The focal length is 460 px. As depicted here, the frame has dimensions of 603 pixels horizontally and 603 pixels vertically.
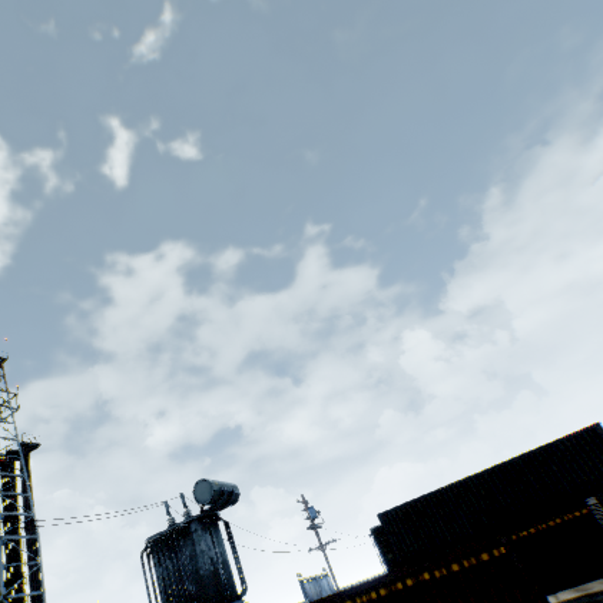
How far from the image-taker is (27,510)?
3696 cm

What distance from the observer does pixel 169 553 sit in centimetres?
1366

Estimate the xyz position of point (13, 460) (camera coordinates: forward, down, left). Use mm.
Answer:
(42200, 16874, 30108)

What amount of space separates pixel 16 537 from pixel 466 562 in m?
38.4

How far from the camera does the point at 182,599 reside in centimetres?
1236

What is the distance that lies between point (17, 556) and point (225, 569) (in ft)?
123

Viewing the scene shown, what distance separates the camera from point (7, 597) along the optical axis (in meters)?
30.8

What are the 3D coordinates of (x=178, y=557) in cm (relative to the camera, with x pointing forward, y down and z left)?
(1349, 848, 407)

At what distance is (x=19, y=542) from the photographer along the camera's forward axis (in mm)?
37654

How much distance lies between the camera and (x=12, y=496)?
132 ft

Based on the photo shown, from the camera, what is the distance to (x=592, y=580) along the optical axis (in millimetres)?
20261

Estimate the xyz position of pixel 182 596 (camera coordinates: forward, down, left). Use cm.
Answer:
(1235, 901, 362)

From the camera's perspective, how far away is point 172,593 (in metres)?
12.5

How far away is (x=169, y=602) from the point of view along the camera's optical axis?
42.5 ft

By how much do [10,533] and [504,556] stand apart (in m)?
44.6
